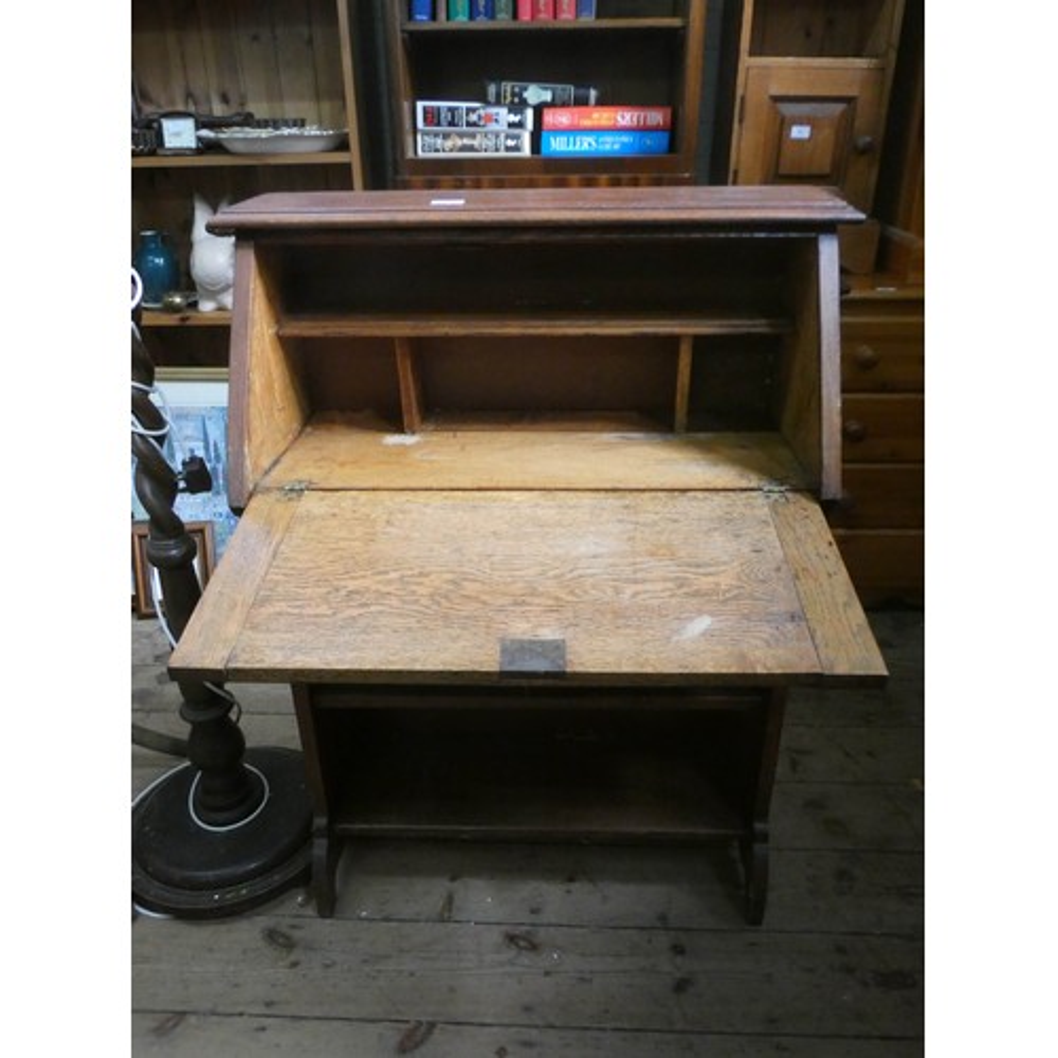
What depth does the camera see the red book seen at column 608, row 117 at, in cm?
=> around 222 centimeters
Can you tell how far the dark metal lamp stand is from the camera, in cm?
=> around 183 centimeters
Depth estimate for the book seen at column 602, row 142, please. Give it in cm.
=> around 223 centimeters
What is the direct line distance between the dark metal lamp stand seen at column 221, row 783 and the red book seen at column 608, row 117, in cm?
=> around 136 centimeters
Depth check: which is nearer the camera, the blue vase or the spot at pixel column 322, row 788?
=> the spot at pixel column 322, row 788
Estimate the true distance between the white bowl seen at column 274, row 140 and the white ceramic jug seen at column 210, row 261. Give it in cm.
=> around 27 centimeters
